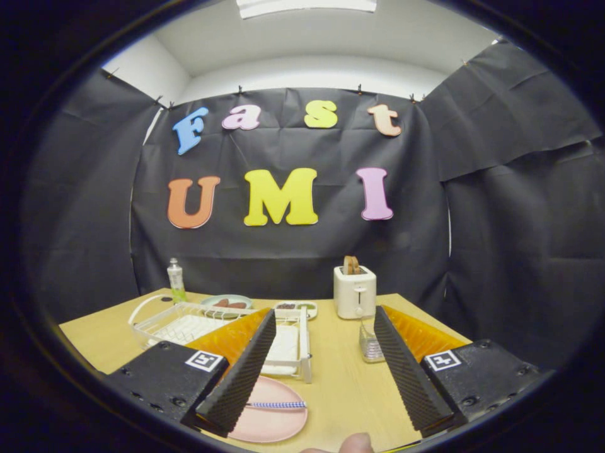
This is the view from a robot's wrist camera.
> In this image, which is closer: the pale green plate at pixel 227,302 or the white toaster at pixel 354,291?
white toaster
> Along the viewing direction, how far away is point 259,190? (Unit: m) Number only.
0.950
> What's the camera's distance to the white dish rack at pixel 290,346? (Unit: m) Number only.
0.401
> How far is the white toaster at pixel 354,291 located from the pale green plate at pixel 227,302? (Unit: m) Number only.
0.477
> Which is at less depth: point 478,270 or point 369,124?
point 478,270
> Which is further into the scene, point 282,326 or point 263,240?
point 263,240
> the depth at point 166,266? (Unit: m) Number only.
0.883
